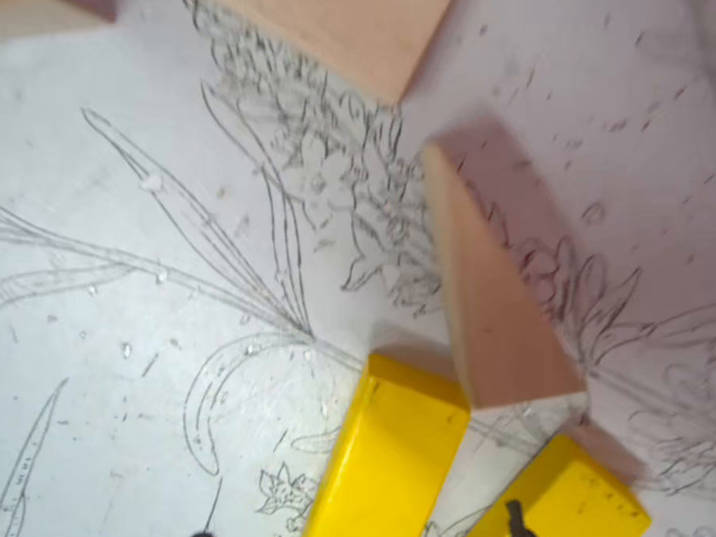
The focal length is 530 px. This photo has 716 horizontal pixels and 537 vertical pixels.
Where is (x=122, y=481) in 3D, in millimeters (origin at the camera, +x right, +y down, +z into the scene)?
(-72, 61, 165)

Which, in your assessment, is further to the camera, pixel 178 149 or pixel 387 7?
pixel 178 149

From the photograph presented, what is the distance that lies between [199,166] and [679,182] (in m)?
0.131

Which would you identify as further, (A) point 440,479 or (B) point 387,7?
(A) point 440,479

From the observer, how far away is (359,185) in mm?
146

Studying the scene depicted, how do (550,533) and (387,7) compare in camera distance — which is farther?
(550,533)

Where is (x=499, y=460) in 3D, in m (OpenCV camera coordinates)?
(0.043, 0.054, 0.163)

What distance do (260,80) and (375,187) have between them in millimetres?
40

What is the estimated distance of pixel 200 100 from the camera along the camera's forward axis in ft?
0.465

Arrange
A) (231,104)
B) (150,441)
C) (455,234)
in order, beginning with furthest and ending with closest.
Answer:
(150,441) → (231,104) → (455,234)

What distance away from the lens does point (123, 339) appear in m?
0.156

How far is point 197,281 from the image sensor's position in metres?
0.152

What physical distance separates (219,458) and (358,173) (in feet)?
0.297

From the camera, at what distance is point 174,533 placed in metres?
0.169

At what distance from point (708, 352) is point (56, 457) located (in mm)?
196

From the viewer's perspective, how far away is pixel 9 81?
141 mm

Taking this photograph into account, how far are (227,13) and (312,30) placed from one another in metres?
0.028

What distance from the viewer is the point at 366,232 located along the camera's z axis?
0.487 feet

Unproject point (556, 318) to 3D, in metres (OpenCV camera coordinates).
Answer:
(0.057, 0.013, 0.153)

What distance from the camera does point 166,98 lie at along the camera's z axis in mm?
142

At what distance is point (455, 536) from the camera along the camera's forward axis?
16.9 centimetres

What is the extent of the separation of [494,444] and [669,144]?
93mm

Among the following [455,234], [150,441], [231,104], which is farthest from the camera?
[150,441]
